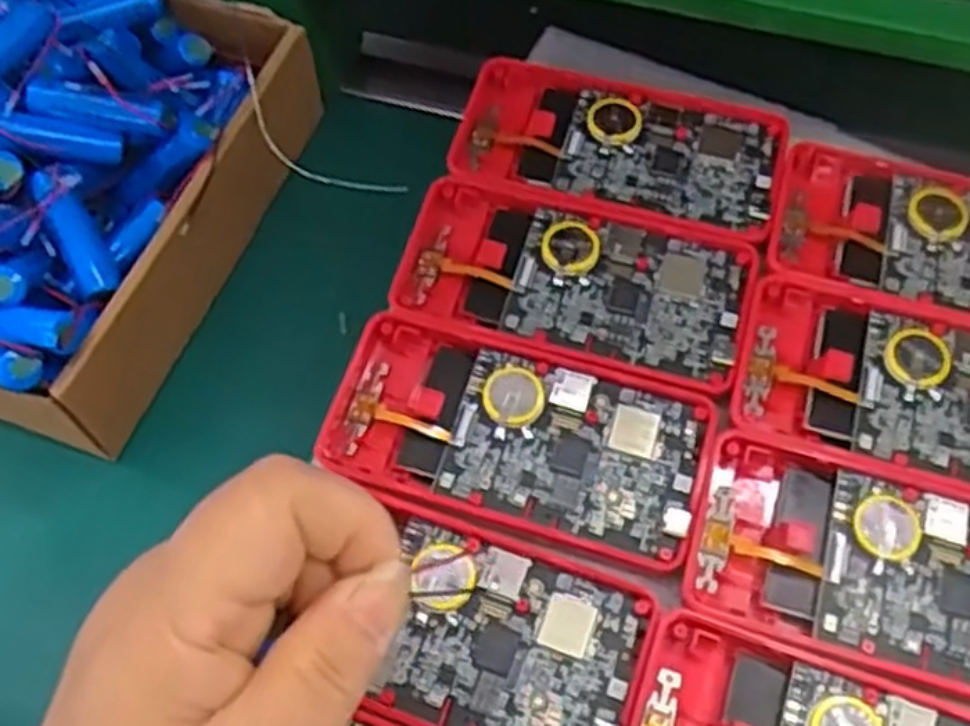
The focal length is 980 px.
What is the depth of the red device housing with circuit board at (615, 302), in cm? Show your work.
Endpoints: (411, 235), (743, 322)
Actual span ≈ 12.3 cm
Span in the image = √((743 - 411)² + (322 - 235)²) = 343 px
Depth = focal length × actual span / span in the image = 980 × 12.3 / 343 = 35.1 cm
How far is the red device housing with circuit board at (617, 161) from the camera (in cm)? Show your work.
Endpoints: (466, 107), (779, 181)
Actual span ≈ 12.4 cm
Span in the image = √((779 - 466)² + (181 - 107)²) = 322 px
Depth = focal length × actual span / span in the image = 980 × 12.4 / 322 = 37.7 cm
